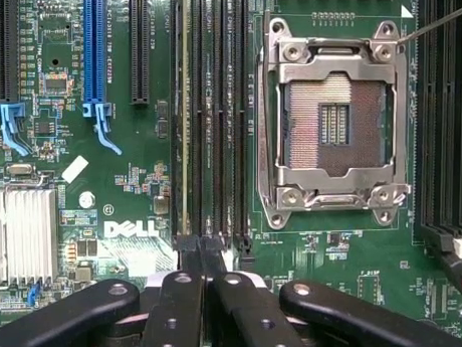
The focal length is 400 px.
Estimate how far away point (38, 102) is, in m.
0.186
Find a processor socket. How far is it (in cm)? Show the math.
Pixel: (332, 123)
Edge pixels: (329, 38), (333, 209)
Size in the image = sqrt((333 - 329)^2 + (209 - 38)^2) = 171 px
Real size ≈ 8.3 cm
Depth = focal length * real size / size in the image = 400 * 8.3 / 171 = 19.4 cm
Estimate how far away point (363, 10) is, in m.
0.196
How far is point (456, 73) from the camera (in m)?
0.199
